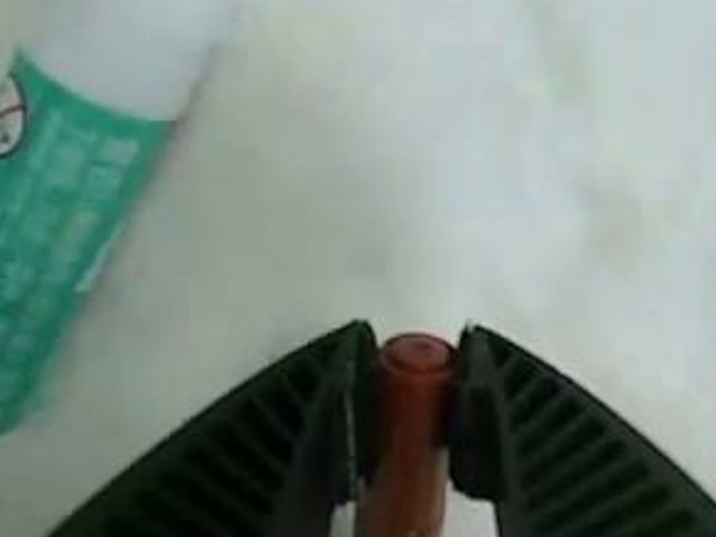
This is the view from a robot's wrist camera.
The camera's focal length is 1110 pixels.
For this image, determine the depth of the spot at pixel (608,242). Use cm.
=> 15.8 centimetres.
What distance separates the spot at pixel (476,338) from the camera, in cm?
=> 13.1 centimetres.
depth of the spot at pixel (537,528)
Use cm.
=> 10.2 centimetres.
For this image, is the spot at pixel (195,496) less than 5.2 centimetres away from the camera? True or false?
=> False.
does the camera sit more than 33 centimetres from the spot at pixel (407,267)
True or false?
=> False.
